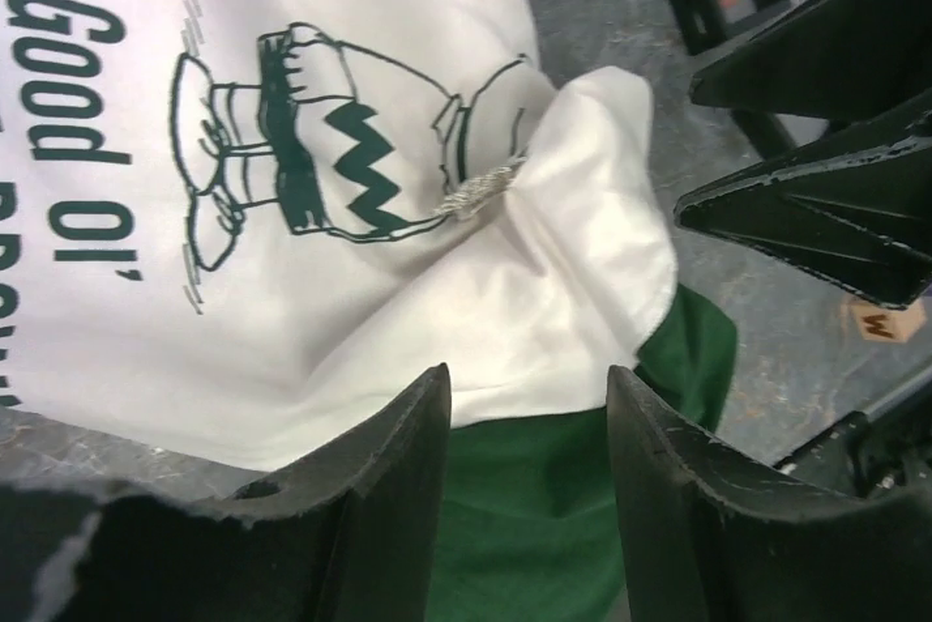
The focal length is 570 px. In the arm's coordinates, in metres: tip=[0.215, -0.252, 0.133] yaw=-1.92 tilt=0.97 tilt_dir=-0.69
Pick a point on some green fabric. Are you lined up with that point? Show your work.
Green fabric: pixel (529, 562)
Where the gripper would land, going straight down: (427, 356)
Error right in the picture: about 0.056 m
Error up in the picture: about -0.106 m
Picture right, in the arm's axes = (cos(yaw), sin(yaw)) = (cos(-1.92), sin(-1.92)) = (-0.342, -0.940)
Picture up, in the arm's axes = (-sin(yaw), cos(yaw)) = (0.940, -0.342)
Move = error right * picture right + error up * picture up = 0.056 * (-0.342, -0.940) + (-0.106) * (0.940, -0.342) = (-0.119, -0.016) m
Goal = tip + move = (0.215, -0.252) + (-0.119, -0.016) = (0.096, -0.268) m
Length of the move = sqrt((-0.119)^2 + (-0.016)^2) = 0.120 m
Lined up (within 0.02 m)? 0.120 >= 0.02, so no
